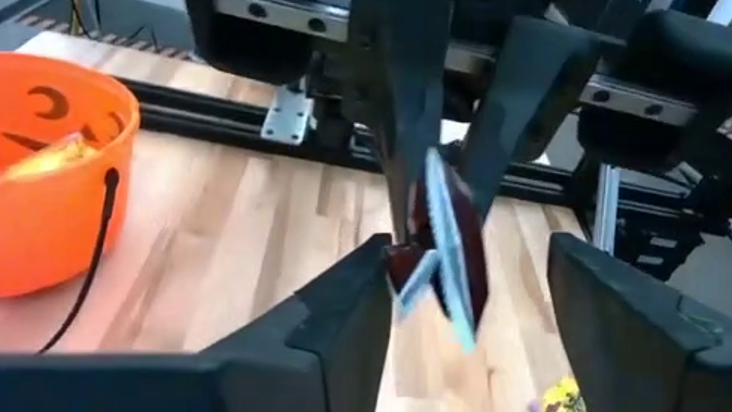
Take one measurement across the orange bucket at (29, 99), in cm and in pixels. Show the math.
Real span ≈ 19.0 cm
Edges: (43, 58), (43, 287)
Span in pixels = 287 - 58 = 229 px
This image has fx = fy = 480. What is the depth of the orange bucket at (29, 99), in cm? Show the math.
Distance = focal length · real span / span in pixels = 480 · 19.0 / 229 = 39.8 cm
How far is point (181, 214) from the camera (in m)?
0.490
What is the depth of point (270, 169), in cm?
58.4
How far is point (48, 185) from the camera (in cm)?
31.9
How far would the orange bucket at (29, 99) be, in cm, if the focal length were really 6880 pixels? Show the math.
Distance = focal length · real span / span in pixels = 6880 · 19.0 / 229 = 570.8 cm
